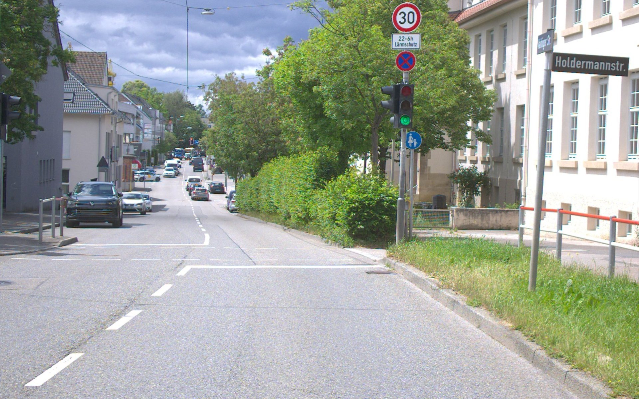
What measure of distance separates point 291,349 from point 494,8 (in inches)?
1928

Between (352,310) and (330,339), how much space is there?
2.37 metres

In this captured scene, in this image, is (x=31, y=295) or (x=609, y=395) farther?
(x=31, y=295)

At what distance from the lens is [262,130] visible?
211ft

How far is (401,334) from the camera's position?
1124 cm

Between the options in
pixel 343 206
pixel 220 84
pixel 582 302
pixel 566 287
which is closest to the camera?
pixel 582 302

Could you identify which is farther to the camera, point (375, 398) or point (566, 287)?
point (566, 287)

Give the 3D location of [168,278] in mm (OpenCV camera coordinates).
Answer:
(-2223, 1228, 16987)

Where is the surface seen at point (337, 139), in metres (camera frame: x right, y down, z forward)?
(0.56, -1.59, 32.35)

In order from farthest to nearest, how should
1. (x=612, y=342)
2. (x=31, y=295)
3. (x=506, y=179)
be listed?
(x=506, y=179), (x=31, y=295), (x=612, y=342)

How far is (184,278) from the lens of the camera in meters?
16.9

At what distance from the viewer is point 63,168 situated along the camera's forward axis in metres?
71.0

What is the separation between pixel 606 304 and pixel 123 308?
548cm

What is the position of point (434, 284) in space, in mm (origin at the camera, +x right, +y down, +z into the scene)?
(1550, 1174, 15089)

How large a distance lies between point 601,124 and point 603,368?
83.9 feet

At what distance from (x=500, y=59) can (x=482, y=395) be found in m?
51.2

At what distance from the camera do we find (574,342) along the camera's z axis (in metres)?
9.21

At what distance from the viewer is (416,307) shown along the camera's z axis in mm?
13620

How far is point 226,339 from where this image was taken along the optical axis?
421 inches

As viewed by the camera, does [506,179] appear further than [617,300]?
Yes

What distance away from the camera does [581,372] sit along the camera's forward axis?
8373 millimetres

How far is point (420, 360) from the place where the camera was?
31.6ft

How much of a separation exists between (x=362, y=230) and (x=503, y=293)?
12.9m
